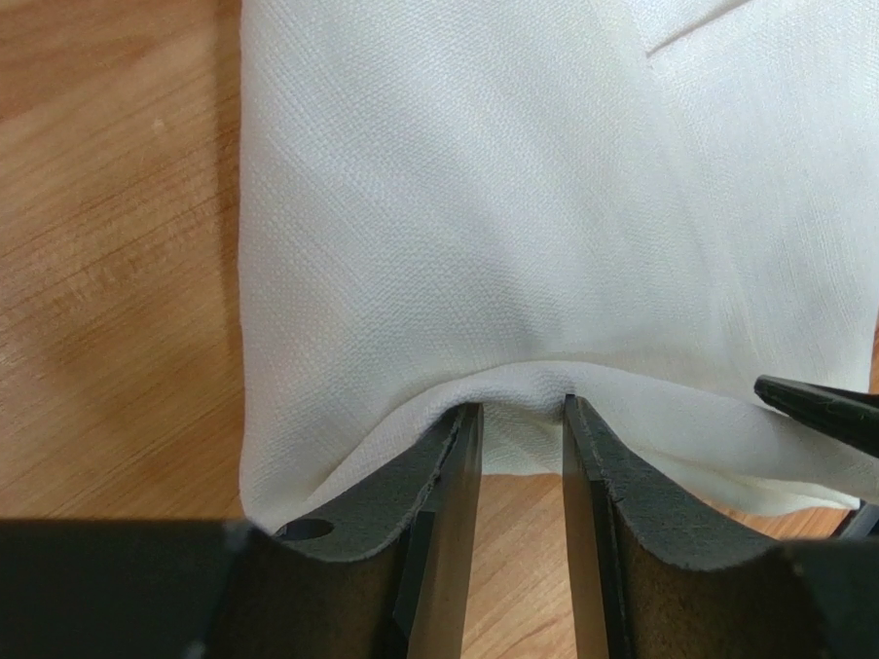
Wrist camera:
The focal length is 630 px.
finger-to-textured white cloth at (577,164) gap ... 2.5 in.
